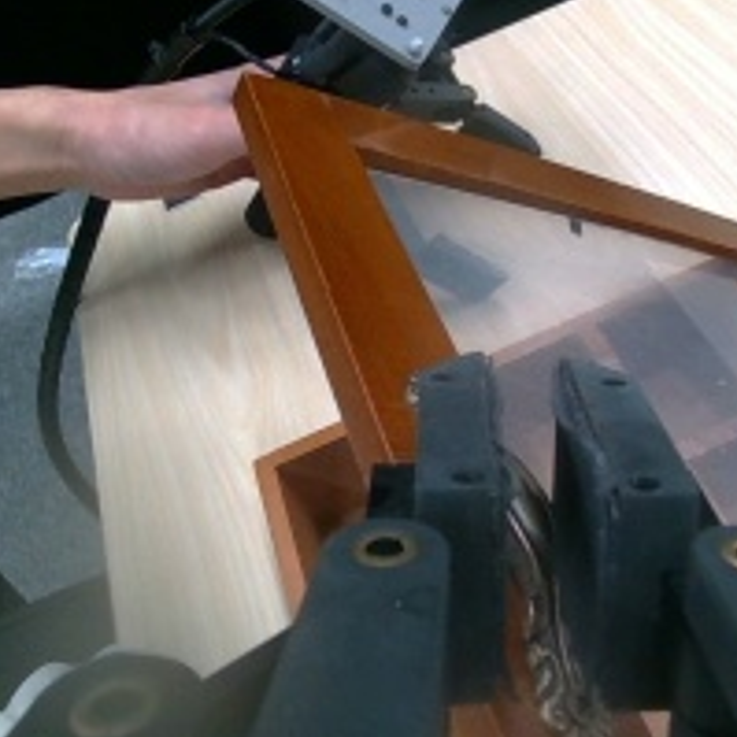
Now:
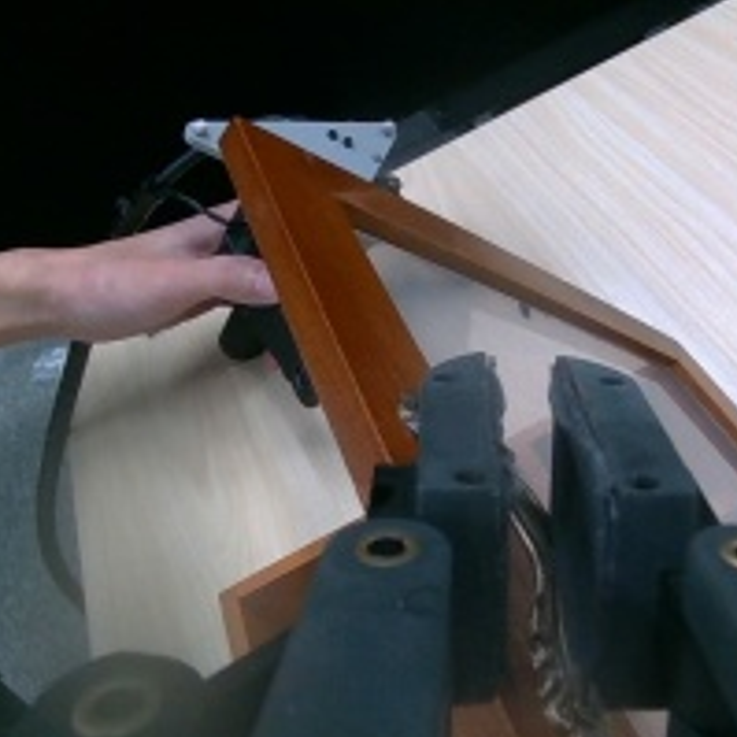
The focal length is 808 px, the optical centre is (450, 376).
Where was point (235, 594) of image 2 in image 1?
[268, 462]
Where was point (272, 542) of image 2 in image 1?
[299, 420]
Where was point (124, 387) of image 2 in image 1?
[138, 260]
